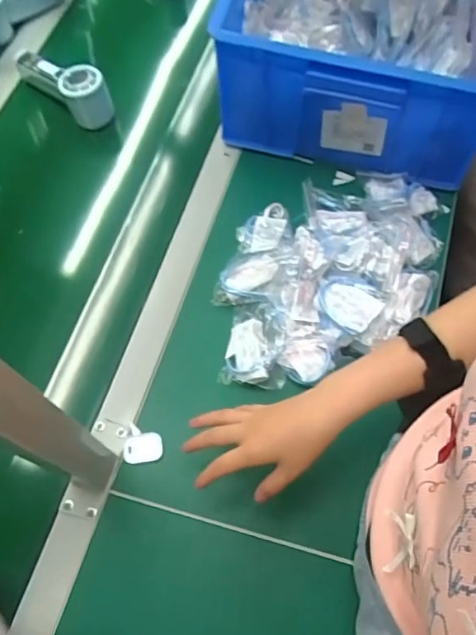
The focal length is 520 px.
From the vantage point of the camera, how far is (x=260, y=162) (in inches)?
28.85

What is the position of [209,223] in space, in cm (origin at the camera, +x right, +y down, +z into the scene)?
(-4.1, -13.9, 78.4)

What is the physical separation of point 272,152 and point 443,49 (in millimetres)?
262

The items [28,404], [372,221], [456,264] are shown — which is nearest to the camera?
[28,404]

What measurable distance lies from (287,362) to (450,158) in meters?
0.338

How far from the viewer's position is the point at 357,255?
597 mm

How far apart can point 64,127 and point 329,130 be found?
453 mm

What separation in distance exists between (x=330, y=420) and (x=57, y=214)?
2.445ft

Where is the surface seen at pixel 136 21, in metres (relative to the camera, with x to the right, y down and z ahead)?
(-0.181, -0.534, 0.994)

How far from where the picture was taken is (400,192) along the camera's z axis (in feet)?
2.126

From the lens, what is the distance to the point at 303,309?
1.905 ft

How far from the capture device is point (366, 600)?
430 millimetres

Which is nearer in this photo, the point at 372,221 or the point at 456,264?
the point at 372,221

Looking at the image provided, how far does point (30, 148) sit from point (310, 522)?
746 millimetres

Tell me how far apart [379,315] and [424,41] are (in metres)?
0.386

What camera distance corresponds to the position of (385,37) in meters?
0.719

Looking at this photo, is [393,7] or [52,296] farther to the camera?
[52,296]

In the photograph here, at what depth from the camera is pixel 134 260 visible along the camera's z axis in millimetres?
694

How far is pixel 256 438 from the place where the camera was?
0.443m

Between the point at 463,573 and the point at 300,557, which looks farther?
the point at 300,557

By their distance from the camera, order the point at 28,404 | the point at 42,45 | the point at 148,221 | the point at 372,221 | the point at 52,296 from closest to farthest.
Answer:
the point at 28,404 < the point at 372,221 < the point at 148,221 < the point at 42,45 < the point at 52,296

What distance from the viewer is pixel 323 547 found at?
50.1 cm

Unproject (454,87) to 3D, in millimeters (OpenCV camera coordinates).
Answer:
(233, -245, 559)
